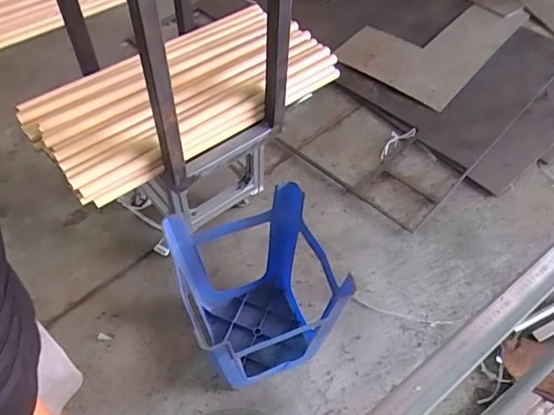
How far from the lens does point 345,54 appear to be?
231.6 centimetres

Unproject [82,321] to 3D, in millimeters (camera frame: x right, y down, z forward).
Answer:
(-569, 332, 1391)

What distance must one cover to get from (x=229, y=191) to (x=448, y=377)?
1.012 metres

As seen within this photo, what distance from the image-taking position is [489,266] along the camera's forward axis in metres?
1.572

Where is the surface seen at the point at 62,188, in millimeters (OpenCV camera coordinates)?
(-776, -67, 1723)

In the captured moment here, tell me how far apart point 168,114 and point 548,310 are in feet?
4.260

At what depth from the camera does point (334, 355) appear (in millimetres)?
1331

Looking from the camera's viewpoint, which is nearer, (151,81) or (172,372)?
(151,81)

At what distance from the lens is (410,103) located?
2052 millimetres

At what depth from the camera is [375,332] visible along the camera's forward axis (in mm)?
1381

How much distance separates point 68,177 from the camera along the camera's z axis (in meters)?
1.045

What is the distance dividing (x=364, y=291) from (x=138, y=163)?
2.542 feet

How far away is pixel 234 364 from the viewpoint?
106.3cm

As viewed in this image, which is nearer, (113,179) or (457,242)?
(113,179)

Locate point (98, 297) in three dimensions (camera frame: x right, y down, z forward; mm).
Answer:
(-543, 274, 1452)

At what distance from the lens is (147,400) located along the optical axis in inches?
49.49

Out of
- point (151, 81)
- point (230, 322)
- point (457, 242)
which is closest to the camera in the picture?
point (151, 81)

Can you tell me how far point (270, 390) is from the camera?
1.270 meters

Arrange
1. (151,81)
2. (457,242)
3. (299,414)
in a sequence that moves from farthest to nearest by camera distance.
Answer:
1. (457,242)
2. (299,414)
3. (151,81)

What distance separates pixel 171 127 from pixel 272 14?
0.316 m

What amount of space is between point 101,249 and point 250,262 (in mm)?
507

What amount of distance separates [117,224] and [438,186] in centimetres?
117.0

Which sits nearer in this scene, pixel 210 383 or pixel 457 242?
pixel 210 383
